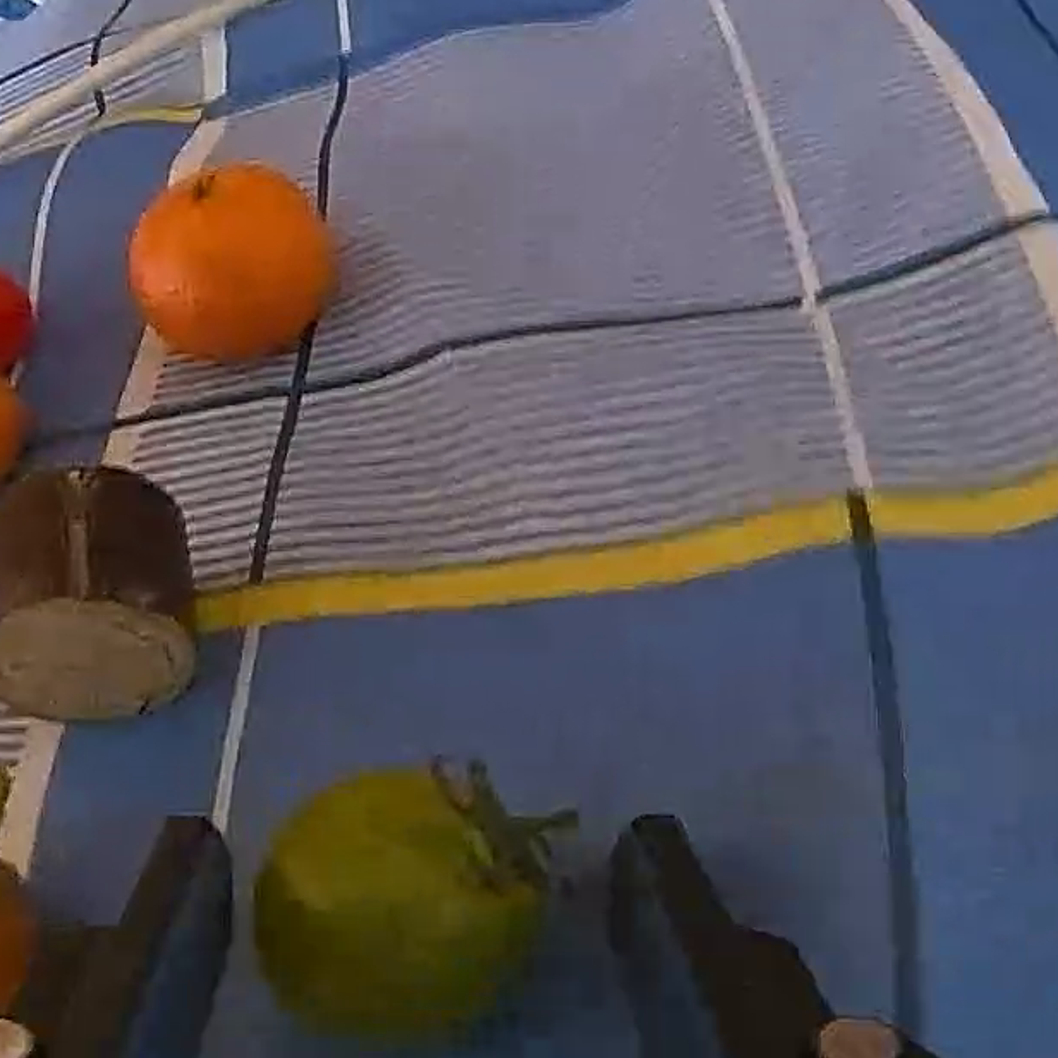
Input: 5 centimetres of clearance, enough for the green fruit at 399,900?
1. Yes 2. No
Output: 1.
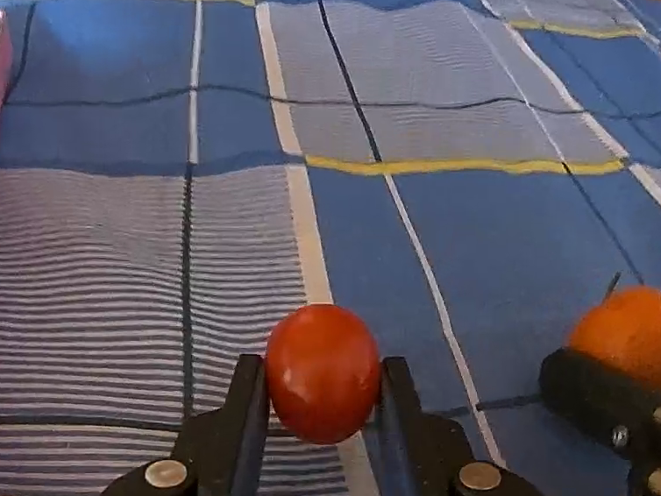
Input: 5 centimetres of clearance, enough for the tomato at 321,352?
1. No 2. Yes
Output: 2.
